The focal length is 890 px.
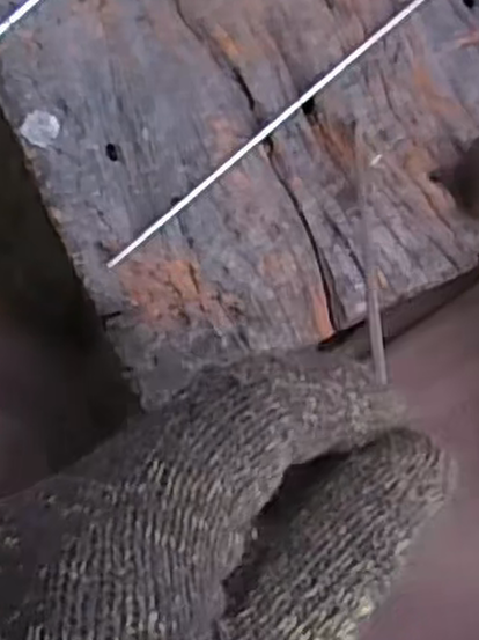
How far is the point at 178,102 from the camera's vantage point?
394mm

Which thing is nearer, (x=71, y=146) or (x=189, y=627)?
(x=189, y=627)

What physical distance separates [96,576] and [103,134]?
0.875 feet

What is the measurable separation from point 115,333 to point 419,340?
15.9 cm

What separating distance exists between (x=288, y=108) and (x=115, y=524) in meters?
0.270

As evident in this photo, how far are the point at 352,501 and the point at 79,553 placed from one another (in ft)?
0.199

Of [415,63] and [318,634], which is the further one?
[415,63]

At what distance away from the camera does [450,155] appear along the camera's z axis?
0.400 m

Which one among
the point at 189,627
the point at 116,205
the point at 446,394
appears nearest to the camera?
the point at 189,627

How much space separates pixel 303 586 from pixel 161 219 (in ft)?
0.759

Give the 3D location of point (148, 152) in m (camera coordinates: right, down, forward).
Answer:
(-0.040, -0.074, 0.391)

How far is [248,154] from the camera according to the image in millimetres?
393

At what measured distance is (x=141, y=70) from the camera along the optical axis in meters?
0.394

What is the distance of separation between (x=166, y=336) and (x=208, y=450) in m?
0.215

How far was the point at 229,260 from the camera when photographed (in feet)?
1.274

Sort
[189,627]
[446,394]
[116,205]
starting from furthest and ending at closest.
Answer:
1. [446,394]
2. [116,205]
3. [189,627]

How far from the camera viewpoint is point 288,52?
15.73 inches

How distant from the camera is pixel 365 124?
0.399 m

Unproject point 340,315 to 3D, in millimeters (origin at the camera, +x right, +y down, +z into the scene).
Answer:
(45, -2, 396)

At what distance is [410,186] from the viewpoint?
1.309 feet

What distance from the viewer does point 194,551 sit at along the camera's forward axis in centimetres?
16.7

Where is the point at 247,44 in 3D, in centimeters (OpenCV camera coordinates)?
(0.3, -12.4, 39.8)

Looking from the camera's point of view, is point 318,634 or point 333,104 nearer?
point 318,634
